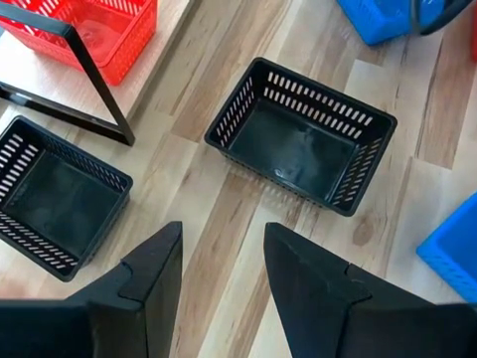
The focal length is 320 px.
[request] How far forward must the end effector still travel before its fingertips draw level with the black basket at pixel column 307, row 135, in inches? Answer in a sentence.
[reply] The approach depth from the fingertips to the black basket at pixel column 307, row 135 is about 10.7in.
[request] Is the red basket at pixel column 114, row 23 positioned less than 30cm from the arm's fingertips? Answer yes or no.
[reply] no
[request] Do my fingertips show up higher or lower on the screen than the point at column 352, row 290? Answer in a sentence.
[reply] In the camera image, the fingertips appear higher than the point at column 352, row 290.
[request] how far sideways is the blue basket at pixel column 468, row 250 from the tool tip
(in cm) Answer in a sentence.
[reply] To line the gripper up with the blue basket at pixel column 468, row 250, it needs to move 26.2cm right.
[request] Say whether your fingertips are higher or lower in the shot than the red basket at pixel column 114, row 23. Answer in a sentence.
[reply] The fingertips are lower in the shot.
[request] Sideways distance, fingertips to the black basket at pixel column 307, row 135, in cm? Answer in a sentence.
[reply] Measured left/right from the fingertips, the black basket at pixel column 307, row 135 sits 11.3cm right.
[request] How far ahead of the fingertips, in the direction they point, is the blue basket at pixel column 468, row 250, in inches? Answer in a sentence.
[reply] Looking down the gripper's axis, the fingertips are behind the blue basket at pixel column 468, row 250 by 7.3in.
